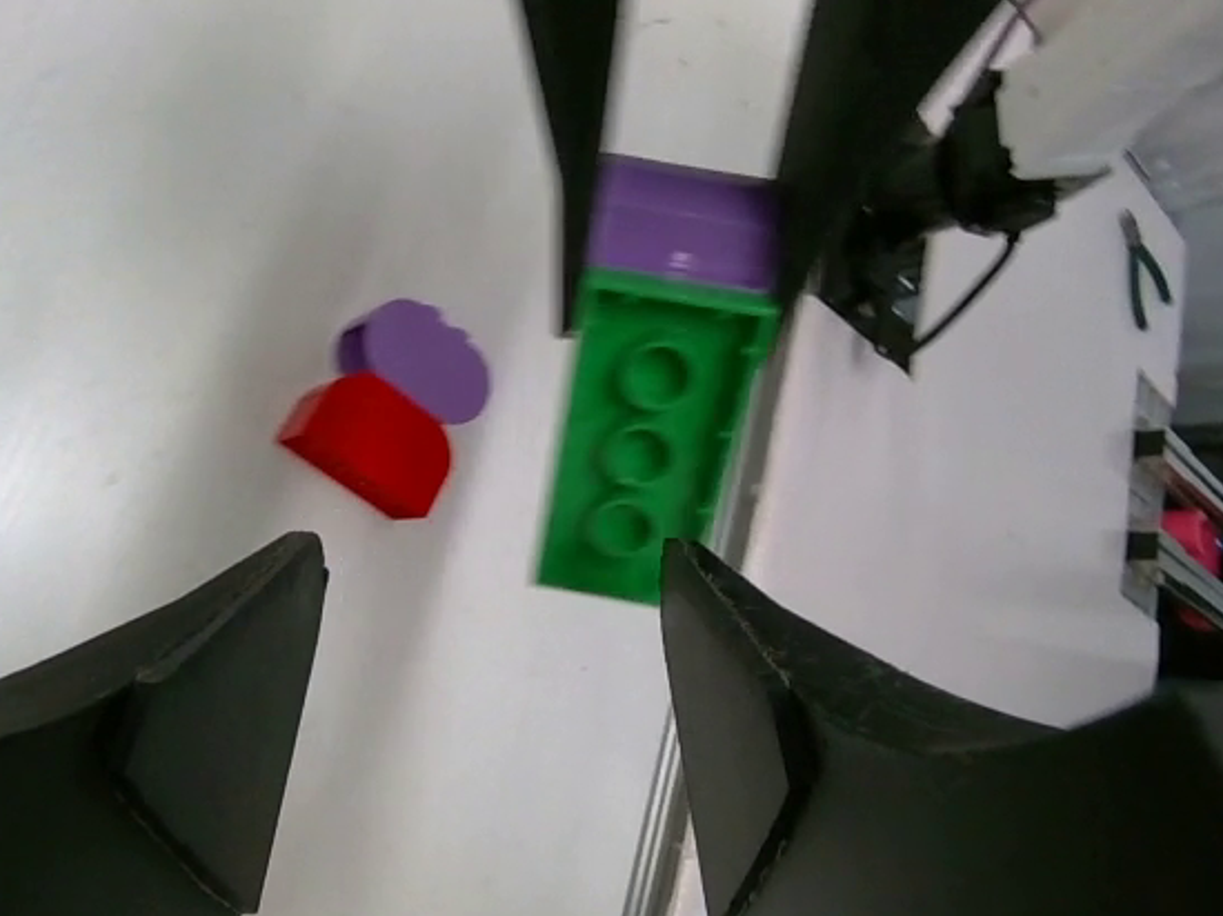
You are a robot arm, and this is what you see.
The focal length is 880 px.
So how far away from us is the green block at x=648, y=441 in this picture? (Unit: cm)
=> 16.3 centimeters
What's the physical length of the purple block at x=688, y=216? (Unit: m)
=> 0.032 meters
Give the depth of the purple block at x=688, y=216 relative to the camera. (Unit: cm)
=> 15.4 centimeters
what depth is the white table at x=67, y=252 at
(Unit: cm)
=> 32.0 centimeters
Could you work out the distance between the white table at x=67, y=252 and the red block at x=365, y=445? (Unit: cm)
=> 13.0 centimeters
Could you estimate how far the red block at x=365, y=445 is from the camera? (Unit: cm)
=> 34.8 centimeters
